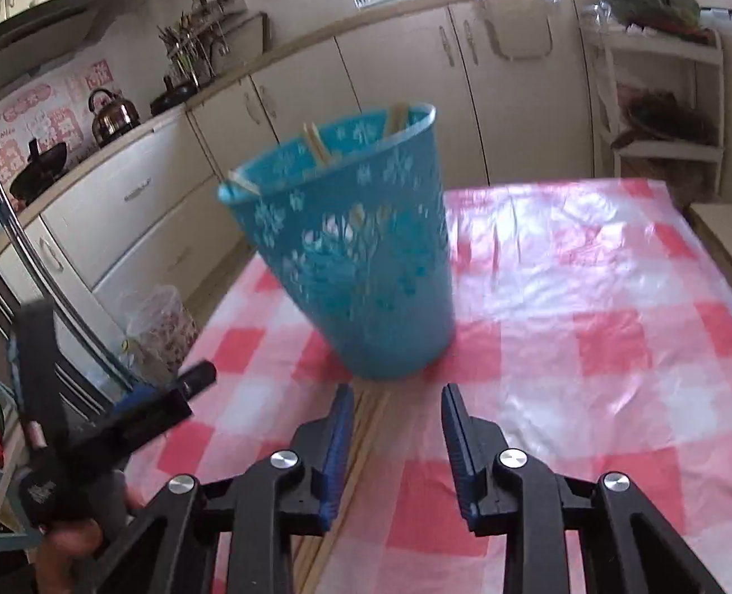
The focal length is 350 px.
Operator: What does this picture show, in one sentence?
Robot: It shows a gripper in a kitchen facing a blue container and some thin wooden sticks on a table.
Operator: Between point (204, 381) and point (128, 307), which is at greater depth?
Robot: point (128, 307)
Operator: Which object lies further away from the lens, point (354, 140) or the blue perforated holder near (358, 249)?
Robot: point (354, 140)
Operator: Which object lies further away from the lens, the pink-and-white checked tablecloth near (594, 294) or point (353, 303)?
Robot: the pink-and-white checked tablecloth near (594, 294)
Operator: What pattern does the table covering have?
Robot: It has a red-pink and white checked pattern.
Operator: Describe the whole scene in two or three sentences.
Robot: A blue holder with wooden sticks in it stands on a covered table in a kitchen, with more sticks lying in front of it. Black gripper fingers reach in from the bottom of the view. Pale cabinets, a counter with a kettle and pans, and a white rack are in the background.
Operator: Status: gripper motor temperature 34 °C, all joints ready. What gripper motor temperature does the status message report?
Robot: 34 °C
